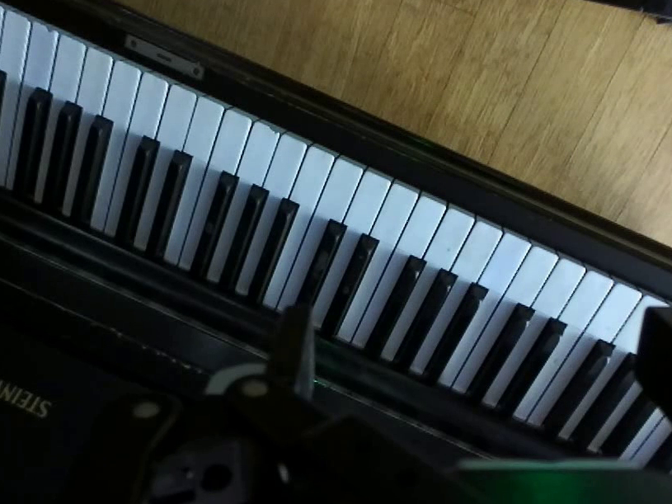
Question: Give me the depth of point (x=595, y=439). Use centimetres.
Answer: ~50.5 centimetres

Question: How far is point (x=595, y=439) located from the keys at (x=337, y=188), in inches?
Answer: ~12.0 inches

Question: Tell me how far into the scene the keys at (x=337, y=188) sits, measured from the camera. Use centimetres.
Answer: ~48.1 centimetres

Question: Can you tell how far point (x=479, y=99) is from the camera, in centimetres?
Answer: ~119.4 centimetres

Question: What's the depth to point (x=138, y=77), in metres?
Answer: ~0.486 metres

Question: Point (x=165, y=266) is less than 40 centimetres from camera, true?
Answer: no

